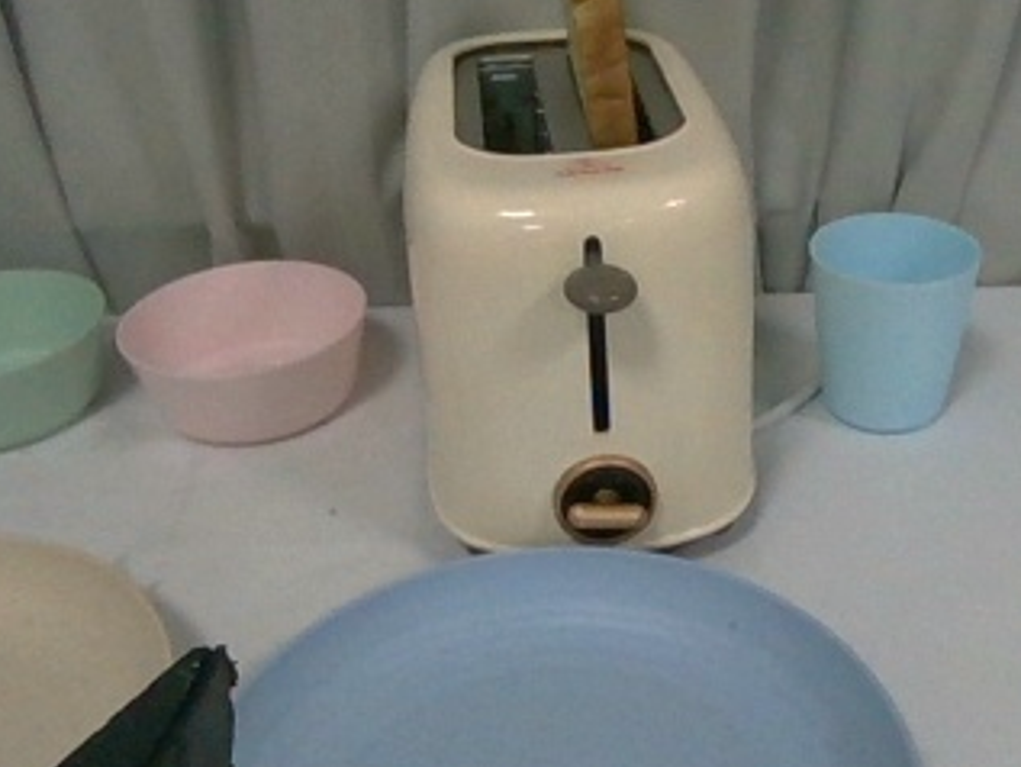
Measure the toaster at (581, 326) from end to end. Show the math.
True span ≈ 18.4 cm
Endpoints: (577, 94), (585, 541)
Span in pixels = √((585 - 577)² + (541 - 94)²) = 447 px
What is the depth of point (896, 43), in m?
0.63
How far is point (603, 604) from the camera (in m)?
0.48
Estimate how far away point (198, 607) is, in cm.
50.9
